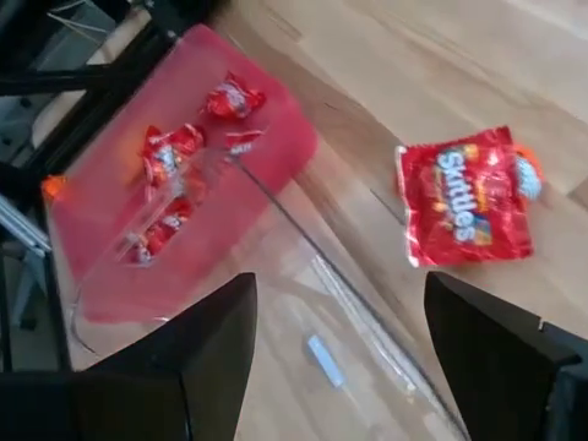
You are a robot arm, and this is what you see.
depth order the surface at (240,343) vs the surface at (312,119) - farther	the surface at (312,119)
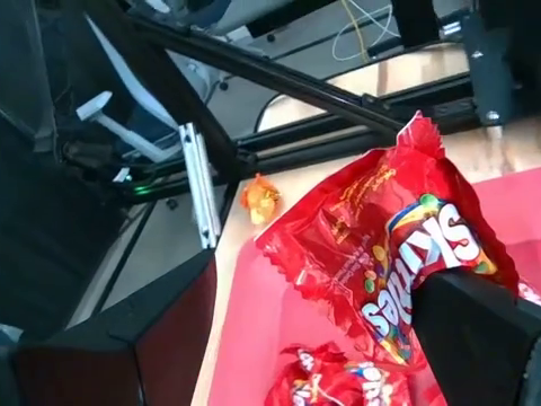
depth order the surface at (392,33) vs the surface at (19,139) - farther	the surface at (392,33)
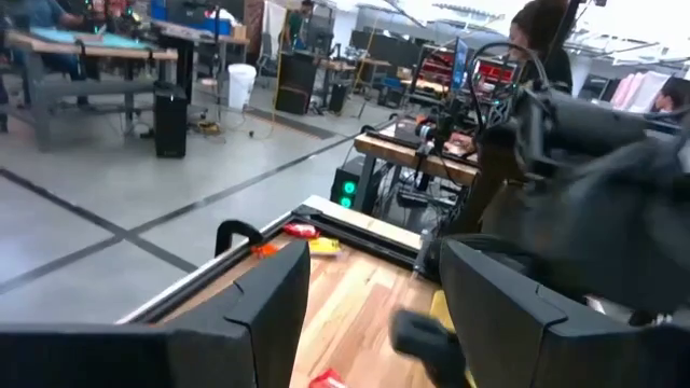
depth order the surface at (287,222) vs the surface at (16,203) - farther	the surface at (16,203)
